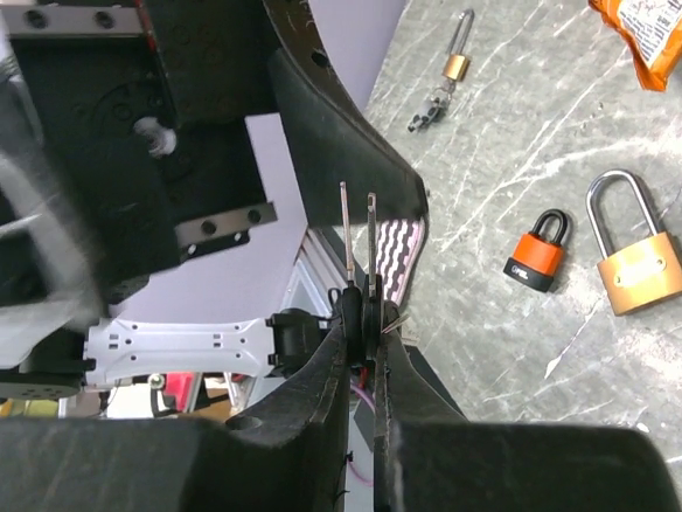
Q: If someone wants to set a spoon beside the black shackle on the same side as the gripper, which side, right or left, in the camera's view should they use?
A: Left.
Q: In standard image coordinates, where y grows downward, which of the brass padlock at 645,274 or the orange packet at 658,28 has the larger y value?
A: The brass padlock.
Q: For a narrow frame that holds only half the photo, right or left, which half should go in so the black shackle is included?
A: Right.
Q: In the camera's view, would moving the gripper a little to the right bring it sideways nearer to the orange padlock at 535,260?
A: Yes.
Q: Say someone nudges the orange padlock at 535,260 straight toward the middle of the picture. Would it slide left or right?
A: Left.
